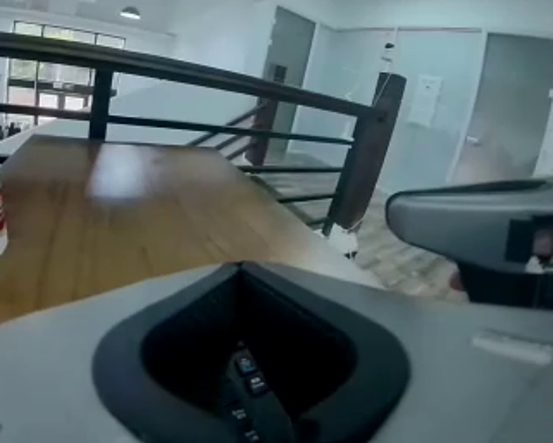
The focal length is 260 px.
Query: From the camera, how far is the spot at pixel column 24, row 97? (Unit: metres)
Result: 4.222
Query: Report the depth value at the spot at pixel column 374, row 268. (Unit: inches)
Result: 76.9
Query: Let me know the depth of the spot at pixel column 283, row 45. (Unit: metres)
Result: 3.485
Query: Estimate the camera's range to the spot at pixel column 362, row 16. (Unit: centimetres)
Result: 319.5
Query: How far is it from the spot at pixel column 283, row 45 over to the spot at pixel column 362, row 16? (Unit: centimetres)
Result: 137.4
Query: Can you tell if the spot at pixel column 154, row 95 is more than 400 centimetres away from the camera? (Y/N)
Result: N
